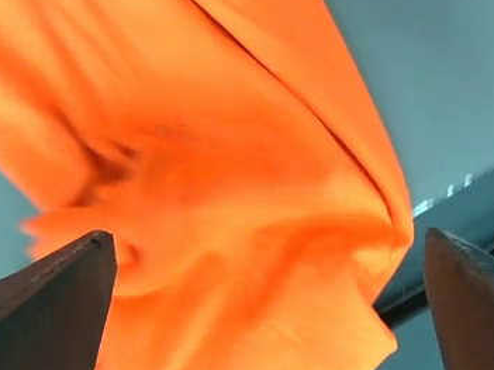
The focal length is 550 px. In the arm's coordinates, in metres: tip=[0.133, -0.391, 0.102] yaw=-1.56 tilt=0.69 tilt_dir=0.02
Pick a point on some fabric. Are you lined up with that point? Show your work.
Fabric: pixel (102, 2)
Going straight down, the gripper lands at: (272, 183)
Gap right in the image: about -0.068 m
Gap up in the image: about 0.075 m
Image right, in the arm's axes = (cos(yaw), sin(yaw)) = (cos(-1.56), sin(-1.56)) = (0.011, -1.000)
Image up, in the arm's axes = (-sin(yaw), cos(yaw)) = (1.000, 0.011)
Move = gap right * image right + gap up * image up = -0.068 * (0.011, -1.000) + 0.075 * (1.000, 0.011) = (0.074, 0.069) m
Goal = tip + move = (0.133, -0.391) + (0.074, 0.069) = (0.207, -0.322) m
Distance to move = sqrt(0.074^2 + 0.069^2) = 0.101 m
Lined up (within 0.02 m)? 0.101 >= 0.02, so no
